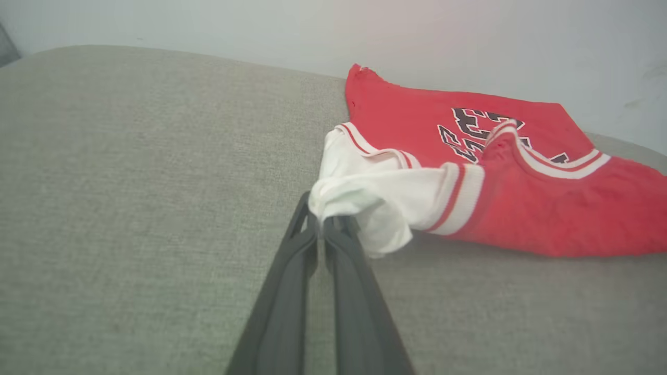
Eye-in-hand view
> I'm trying to tell which is farther from the camera, the surface at (220,313) or the surface at (460,292).
(A) the surface at (460,292) (B) the surface at (220,313)
(A)
> Camera-to-surface at (563,65) range?
(A) 97cm (B) 52cm (C) 28cm
(B)
> Give me the direct distance from the surface at (220,313) to the surface at (244,45).
(A) 102cm (B) 51cm
(B)
> From this vantage point, how far off is the surface at (458,294)?
(A) 32cm (B) 16cm
(B)
> Next, the distance between the surface at (563,65) and the surface at (458,294).
(A) 20cm (B) 43cm (C) 63cm (D) 30cm
(C)
> What's the distance from my viewpoint to the surface at (553,54)?
(A) 89cm (B) 50cm
(B)
> The surface at (460,292) and the surface at (114,86): distance?
(A) 35cm (B) 51cm (C) 76cm
(A)
